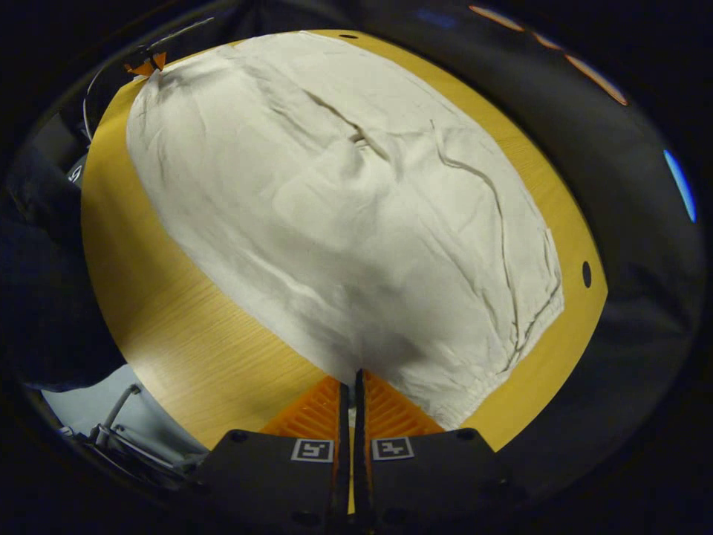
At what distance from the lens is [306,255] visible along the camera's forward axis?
186 millimetres

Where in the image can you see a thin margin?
(570, 327)

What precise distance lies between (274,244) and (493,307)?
0.732 feet

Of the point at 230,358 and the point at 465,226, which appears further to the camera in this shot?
the point at 465,226

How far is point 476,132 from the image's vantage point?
0.952ft

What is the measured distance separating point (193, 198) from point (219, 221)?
4.5 cm

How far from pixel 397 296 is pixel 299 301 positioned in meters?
0.080

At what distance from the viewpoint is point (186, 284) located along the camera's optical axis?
0.168m

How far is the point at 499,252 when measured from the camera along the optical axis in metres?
0.235

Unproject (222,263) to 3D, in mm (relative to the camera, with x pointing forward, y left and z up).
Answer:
(174, 110, 4)

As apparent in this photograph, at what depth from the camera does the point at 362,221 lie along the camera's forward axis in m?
0.201

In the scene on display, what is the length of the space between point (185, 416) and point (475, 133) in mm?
564

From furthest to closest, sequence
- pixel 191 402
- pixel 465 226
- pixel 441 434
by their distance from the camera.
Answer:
1. pixel 465 226
2. pixel 191 402
3. pixel 441 434

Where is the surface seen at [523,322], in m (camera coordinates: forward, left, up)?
(0.227, -0.201, -0.072)

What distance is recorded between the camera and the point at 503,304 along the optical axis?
222mm

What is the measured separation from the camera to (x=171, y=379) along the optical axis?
0.486 ft

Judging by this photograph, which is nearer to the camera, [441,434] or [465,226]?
[441,434]

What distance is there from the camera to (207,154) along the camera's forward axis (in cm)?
18.6
